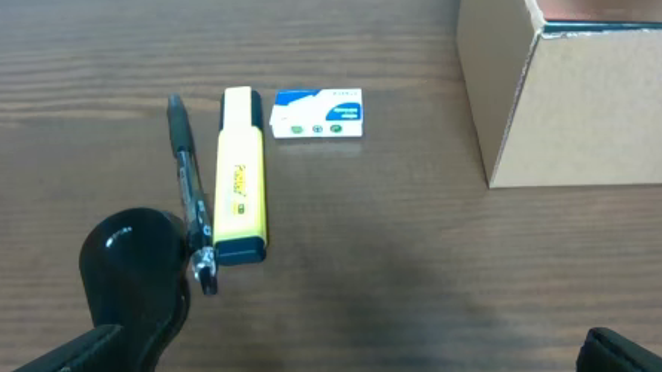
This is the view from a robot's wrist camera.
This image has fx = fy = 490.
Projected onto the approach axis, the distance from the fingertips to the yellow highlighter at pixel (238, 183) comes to 6.0in.
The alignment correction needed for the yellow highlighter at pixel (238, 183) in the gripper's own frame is 2.3in left and 1.5in down.
